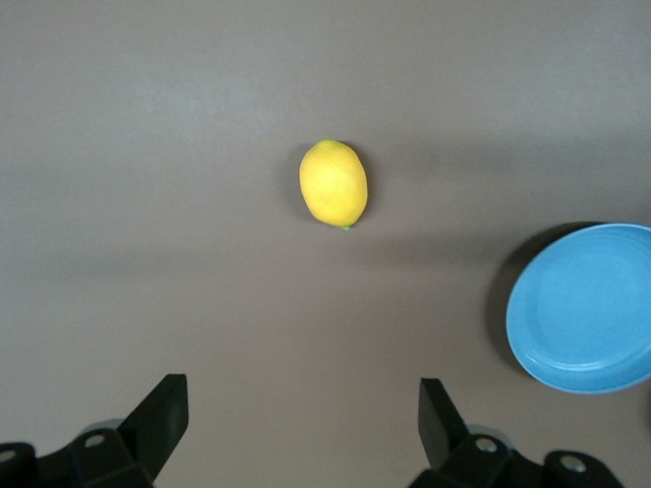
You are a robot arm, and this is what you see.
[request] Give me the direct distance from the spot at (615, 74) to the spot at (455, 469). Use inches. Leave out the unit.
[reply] 17.6
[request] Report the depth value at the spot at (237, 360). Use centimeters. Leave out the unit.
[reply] 48.8
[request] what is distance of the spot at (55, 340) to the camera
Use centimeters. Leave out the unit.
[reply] 49.4
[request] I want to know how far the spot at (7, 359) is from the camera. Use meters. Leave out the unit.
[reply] 0.505
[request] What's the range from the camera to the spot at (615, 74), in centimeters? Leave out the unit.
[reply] 38.5
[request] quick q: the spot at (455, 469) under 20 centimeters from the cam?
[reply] yes
